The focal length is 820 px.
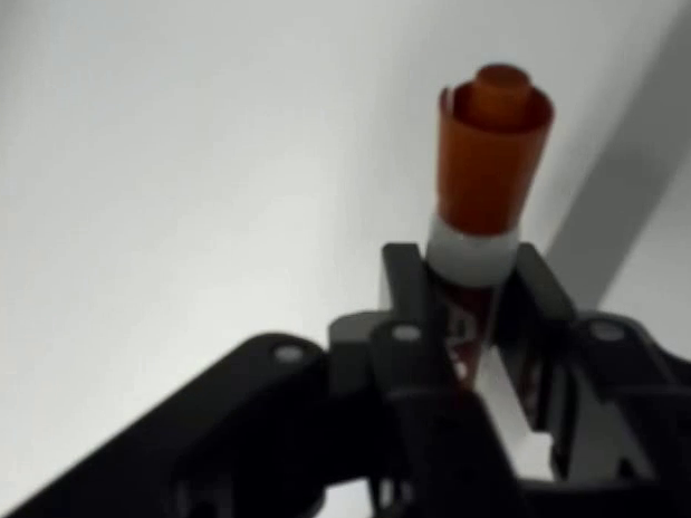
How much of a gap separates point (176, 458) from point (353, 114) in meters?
0.152

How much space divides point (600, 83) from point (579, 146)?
0.017 meters

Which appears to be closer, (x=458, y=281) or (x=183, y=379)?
(x=458, y=281)

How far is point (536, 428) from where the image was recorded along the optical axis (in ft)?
0.486

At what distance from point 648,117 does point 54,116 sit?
18.2 centimetres

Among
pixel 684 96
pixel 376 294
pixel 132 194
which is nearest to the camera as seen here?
pixel 684 96

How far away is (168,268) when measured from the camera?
261 mm

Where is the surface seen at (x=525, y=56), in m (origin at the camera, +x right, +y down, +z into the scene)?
(0.048, -0.054, 0.217)

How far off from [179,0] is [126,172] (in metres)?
0.057

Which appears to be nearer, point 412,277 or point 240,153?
point 412,277

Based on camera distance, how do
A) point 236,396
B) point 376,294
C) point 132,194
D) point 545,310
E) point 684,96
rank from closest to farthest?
point 236,396 → point 545,310 → point 684,96 → point 376,294 → point 132,194

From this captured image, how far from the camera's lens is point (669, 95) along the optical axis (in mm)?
208

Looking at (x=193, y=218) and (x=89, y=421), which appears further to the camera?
(x=89, y=421)

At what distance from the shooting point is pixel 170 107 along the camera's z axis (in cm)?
25.1

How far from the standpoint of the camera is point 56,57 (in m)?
0.261

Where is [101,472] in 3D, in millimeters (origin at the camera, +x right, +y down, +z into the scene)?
(-28, 25, 96)

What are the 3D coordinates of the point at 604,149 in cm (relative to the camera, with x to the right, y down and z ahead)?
(6.7, -2.9, 21.5)

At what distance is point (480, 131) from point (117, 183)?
0.159 metres

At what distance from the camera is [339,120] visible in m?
0.235

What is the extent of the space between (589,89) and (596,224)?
35mm

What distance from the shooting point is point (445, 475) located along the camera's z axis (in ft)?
0.298

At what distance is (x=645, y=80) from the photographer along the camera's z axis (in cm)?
20.9

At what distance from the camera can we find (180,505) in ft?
0.310
